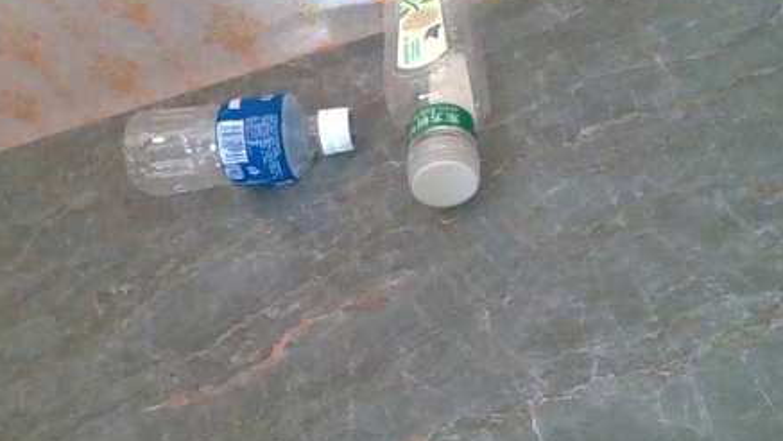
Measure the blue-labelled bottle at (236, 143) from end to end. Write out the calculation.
Physical size: about 15.9 cm
Edges: (126, 157), (351, 130)
Size in the image = sqrt((351 - 126)^2 + (157 - 130)^2) = 227 px
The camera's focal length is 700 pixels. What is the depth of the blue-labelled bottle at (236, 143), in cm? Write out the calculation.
Distance = focal length * physical size / size in the image = 700 * 15.9 / 227 = 49.0 cm
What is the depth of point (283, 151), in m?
0.470
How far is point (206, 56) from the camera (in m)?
0.629
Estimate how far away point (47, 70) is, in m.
0.687
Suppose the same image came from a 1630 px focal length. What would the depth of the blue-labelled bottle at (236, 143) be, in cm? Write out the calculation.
Distance = focal length * physical size / size in the image = 1630 * 15.9 / 227 = 114.2 cm
